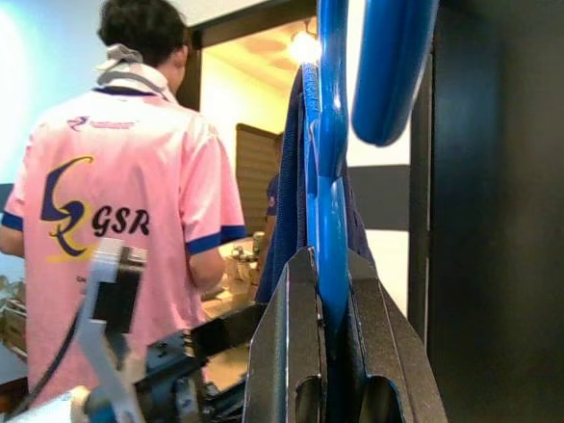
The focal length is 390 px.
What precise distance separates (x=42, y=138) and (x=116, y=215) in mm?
258

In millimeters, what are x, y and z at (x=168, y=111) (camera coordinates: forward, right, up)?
(867, -253, 225)

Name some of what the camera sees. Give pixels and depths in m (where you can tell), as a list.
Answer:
- pink shirt (118, 227): 0.818 m
- blue plastic hanger (331, 121)

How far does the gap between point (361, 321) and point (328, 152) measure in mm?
38

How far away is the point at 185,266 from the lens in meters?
0.840

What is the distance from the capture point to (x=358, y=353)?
6.8cm

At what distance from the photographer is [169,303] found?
82.9 cm

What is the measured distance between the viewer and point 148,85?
90.4 centimetres

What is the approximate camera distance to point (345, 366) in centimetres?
7.1

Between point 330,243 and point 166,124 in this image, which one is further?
point 166,124

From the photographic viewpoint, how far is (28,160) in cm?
87.9

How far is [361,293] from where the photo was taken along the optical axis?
0.079 metres

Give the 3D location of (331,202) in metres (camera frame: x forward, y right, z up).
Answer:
(0.082, 0.011, 0.002)

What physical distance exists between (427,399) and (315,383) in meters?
0.018

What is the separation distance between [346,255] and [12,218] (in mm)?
1065

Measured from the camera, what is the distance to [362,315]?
0.074 metres

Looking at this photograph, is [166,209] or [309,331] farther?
[166,209]

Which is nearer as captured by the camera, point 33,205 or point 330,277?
point 330,277
